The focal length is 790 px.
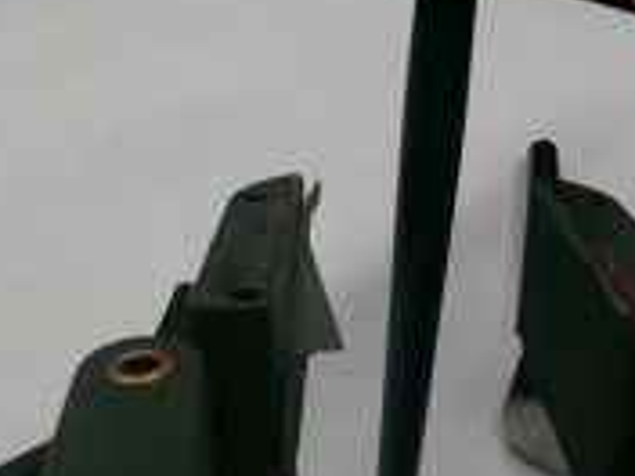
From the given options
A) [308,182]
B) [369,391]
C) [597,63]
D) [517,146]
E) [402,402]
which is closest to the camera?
[402,402]

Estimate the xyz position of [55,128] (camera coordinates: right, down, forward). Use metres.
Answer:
(-0.100, -0.042, 0.302)

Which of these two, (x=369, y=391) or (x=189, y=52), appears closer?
(x=369, y=391)

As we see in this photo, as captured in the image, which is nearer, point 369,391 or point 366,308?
point 369,391

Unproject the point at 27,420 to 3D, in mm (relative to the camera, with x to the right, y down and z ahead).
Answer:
(-69, 43, 190)

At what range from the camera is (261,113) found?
0.326 metres

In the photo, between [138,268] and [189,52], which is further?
[189,52]

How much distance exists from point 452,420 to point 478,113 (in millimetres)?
177

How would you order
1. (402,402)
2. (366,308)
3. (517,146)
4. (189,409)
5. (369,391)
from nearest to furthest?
(189,409) → (402,402) → (369,391) → (366,308) → (517,146)

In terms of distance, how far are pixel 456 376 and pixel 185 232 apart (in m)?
0.099

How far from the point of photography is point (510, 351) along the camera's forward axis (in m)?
0.222

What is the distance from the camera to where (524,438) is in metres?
0.189

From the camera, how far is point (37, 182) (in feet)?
0.894

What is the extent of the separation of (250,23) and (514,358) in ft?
0.824

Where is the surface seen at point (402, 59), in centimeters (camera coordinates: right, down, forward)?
(4.2, -8.8, 38.2)

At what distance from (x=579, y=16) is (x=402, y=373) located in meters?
0.416

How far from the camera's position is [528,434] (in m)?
0.189

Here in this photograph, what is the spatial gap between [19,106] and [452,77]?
0.271m

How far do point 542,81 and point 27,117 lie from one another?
0.233 meters

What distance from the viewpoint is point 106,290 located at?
9.04 inches

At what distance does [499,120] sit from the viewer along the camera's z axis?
336 millimetres

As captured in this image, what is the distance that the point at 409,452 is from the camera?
98mm

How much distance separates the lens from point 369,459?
18.8 cm
